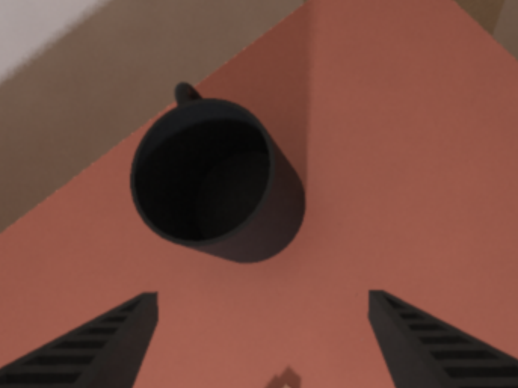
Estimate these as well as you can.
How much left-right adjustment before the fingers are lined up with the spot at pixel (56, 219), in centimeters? Should be 17.8 cm to the left.
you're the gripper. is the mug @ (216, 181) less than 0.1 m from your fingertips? Nope.
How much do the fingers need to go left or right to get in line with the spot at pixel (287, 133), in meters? Approximately 0.020 m to the right.
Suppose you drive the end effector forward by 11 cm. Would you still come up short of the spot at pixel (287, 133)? Yep.
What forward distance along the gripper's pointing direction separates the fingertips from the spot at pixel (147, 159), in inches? Close to 6.5 in.
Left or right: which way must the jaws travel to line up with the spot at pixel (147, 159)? Left!
